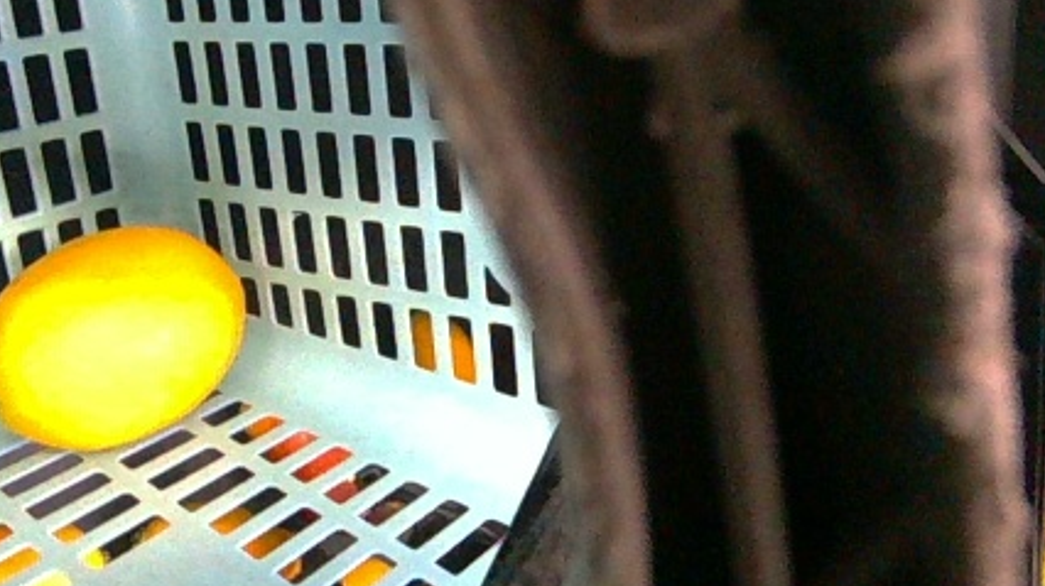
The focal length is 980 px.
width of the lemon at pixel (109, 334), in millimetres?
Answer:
79
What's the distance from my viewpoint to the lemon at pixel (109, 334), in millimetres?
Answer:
291
